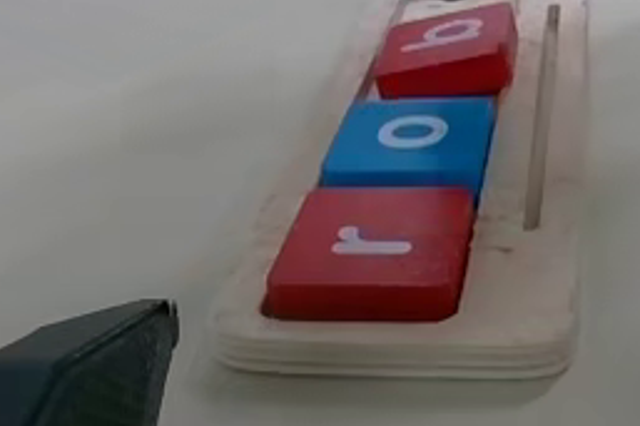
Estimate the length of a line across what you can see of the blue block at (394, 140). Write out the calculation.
Physical size ≈ 3.4 cm
Edge pixels: (337, 136), (489, 148)
Size in pixels = √((489 - 337)² + (148 - 136)²) = 152 px
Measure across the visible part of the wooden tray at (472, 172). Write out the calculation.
Physical size ≈ 6.7 cm
Edge pixels: (287, 166), (583, 176)
Size in pixels = √((583 - 287)² + (176 - 166)²) = 296 px
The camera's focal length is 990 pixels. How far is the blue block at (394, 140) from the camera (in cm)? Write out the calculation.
Distance = focal length × physical size / size in pixels = 990 × 3.4 / 152 = 22.1 cm
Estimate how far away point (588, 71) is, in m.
0.267
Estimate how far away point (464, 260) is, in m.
0.187
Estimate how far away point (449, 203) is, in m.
0.197
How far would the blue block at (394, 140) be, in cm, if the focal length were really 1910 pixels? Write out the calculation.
Distance = focal length × physical size / size in pixels = 1910 × 3.4 / 152 = 42.7 cm
